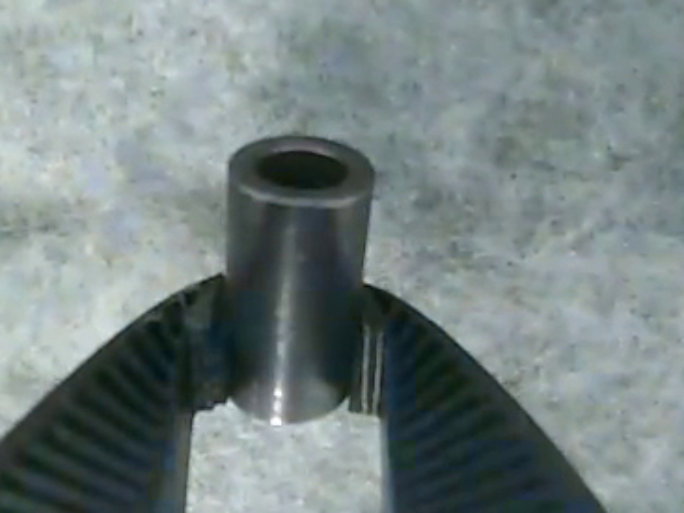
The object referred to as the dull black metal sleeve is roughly 4.0 cm long.
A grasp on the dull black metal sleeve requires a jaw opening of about 1.9 cm.
